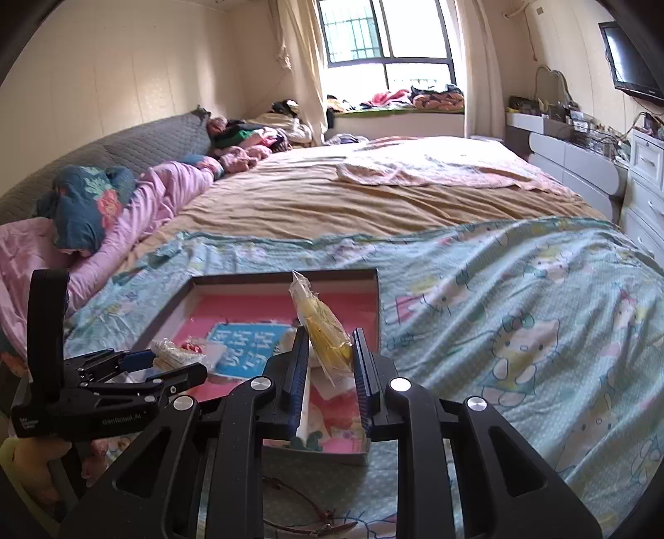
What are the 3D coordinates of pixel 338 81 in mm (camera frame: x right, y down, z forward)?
(112, -2426, 2557)

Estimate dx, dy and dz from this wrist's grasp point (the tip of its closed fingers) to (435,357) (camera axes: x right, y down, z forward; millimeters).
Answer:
(104, 47, 97)

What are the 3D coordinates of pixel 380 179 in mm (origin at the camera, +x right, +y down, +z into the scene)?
(153, -278, 715)

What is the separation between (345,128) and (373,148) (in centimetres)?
150.8

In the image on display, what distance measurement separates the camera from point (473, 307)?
0.843 feet

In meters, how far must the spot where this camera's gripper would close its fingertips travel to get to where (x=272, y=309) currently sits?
0.222

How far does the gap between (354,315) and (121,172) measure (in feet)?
3.097

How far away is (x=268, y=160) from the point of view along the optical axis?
1526 mm

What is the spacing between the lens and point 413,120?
223.1cm

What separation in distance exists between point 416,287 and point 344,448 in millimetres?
216

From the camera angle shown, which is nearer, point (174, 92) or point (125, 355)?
point (125, 355)

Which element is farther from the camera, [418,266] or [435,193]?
[435,193]

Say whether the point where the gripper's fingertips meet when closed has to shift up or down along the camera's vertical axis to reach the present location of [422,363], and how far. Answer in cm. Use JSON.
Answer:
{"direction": "down", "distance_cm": 5.2}

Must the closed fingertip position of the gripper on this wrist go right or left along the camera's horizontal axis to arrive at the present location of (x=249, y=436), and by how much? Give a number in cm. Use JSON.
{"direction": "left", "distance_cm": 2.2}

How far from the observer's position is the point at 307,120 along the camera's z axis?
7.237 feet

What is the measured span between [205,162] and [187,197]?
1.184 ft

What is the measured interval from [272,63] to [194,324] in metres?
3.019

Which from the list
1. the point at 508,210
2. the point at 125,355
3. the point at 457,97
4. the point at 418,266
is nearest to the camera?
the point at 125,355

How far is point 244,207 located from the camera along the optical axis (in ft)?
2.518

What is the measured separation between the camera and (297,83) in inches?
80.37

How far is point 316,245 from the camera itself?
1.525ft

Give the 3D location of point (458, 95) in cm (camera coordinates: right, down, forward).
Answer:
(133.7, -184.8, 191.2)

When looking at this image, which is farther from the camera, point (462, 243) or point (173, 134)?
point (173, 134)

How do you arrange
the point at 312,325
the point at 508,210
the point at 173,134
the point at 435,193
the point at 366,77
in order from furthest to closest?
the point at 366,77, the point at 173,134, the point at 435,193, the point at 508,210, the point at 312,325

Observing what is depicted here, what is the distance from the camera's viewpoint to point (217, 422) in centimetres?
6.0

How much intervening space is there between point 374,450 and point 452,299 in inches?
7.58

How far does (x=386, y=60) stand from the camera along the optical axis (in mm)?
2316
